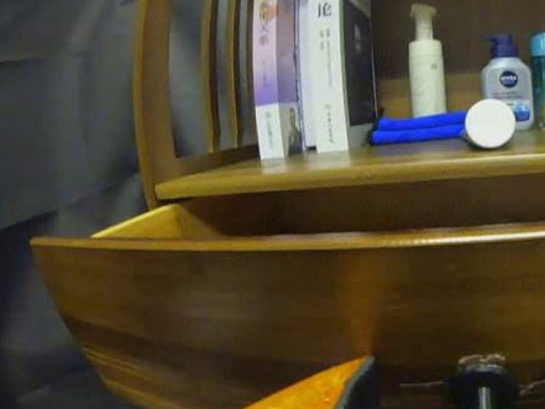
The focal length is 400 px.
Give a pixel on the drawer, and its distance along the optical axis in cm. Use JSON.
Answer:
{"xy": [482, 288], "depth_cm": 11.4}

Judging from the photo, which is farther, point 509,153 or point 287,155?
point 287,155

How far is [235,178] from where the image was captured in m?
0.315

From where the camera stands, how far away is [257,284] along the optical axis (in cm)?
15.3

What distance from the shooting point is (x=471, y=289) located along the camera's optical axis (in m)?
0.116

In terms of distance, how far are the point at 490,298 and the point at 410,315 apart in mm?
28

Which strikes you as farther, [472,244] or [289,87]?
[289,87]

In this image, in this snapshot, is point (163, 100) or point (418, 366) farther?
point (163, 100)

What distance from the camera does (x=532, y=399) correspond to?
0.381 ft

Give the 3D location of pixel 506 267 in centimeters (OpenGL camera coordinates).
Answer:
(7.1, -2.3, -10.9)

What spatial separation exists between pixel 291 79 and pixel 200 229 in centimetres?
20.9

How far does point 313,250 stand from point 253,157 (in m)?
0.359

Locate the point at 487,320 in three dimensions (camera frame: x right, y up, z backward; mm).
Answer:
(69, -46, -117)

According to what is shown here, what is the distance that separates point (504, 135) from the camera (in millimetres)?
238

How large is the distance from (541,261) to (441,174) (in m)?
0.145

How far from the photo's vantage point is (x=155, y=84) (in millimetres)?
344

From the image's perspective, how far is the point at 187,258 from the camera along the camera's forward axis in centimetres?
16.7

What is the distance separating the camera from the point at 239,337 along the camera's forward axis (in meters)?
0.169
